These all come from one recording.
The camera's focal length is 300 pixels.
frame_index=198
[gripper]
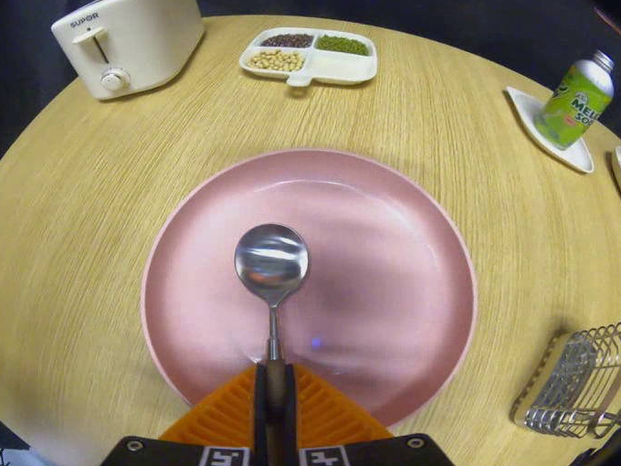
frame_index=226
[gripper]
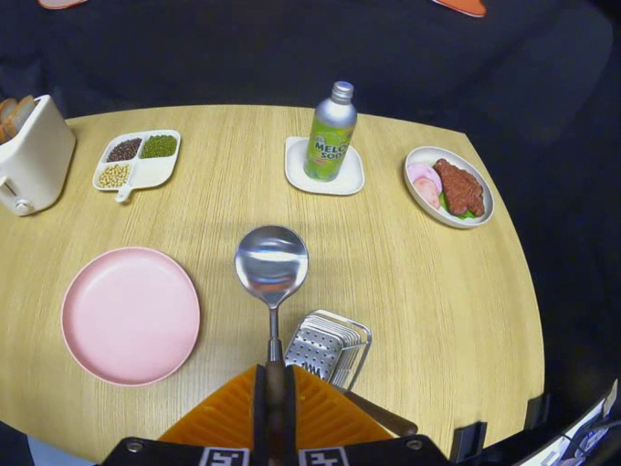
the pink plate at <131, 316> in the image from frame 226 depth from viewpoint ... 32.4 centimeters
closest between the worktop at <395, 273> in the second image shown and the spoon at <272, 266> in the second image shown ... the spoon
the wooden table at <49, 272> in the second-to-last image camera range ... 18.1 centimeters
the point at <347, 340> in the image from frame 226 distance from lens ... 33.8 centimeters
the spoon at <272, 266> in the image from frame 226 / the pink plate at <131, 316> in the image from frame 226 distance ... 27.9 centimeters
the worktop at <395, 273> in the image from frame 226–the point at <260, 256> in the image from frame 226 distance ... 29.8 centimeters
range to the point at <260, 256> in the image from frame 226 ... 17.2 centimeters
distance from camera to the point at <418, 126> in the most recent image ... 64.3 centimeters
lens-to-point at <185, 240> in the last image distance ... 40.6 centimeters
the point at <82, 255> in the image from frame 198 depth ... 19.0 centimeters
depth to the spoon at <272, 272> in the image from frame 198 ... 17.1 centimeters
